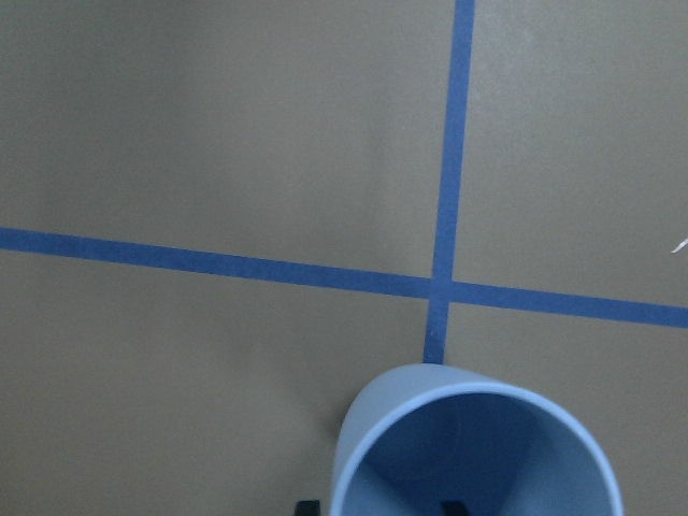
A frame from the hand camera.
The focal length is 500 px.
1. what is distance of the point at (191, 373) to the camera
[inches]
9.0 in.
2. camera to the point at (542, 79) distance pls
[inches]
The point at (542, 79) sits about 9.6 in away.
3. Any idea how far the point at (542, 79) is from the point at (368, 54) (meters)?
They're about 0.086 m apart.
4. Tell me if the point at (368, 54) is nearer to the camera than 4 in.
No
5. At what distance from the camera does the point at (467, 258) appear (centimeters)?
Estimated at 23.7 cm.
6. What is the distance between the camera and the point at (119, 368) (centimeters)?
22.6 cm.
